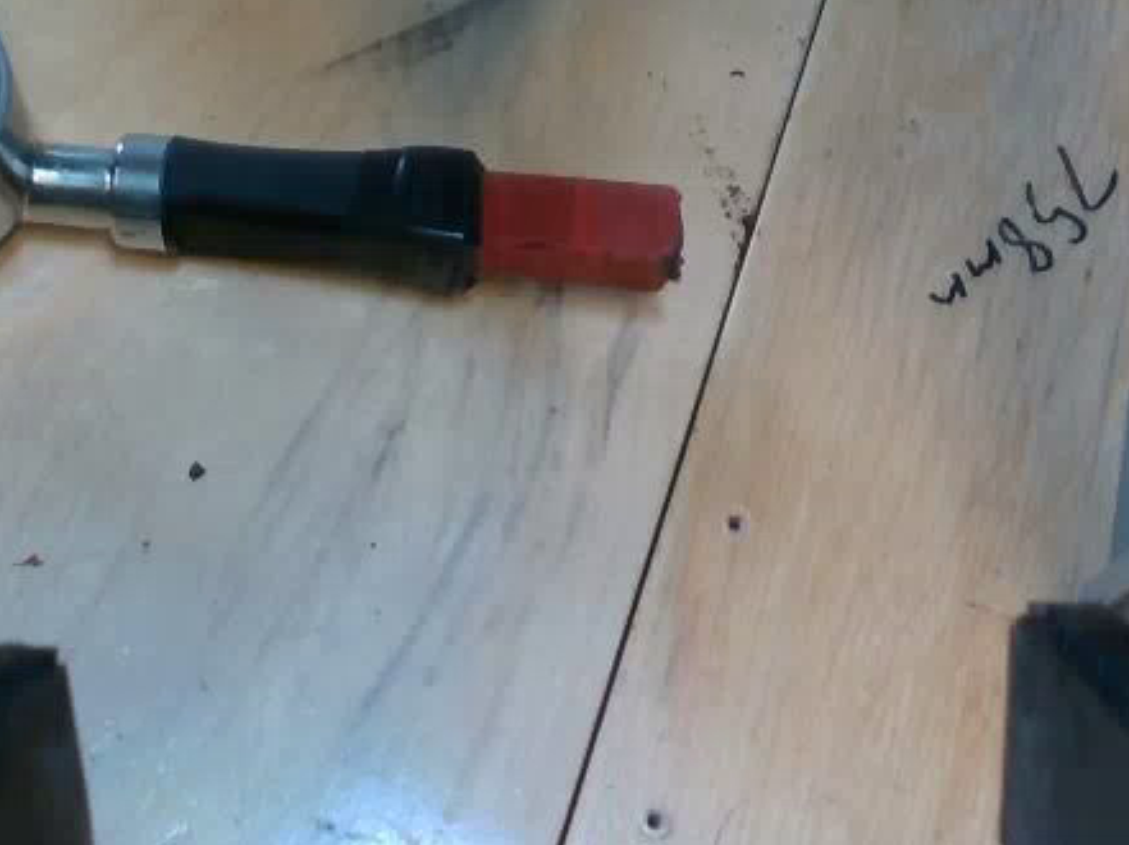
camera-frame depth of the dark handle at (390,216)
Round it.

Maybe 35 cm.

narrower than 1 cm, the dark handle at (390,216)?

No.

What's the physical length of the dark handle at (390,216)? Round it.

7 cm end to end.

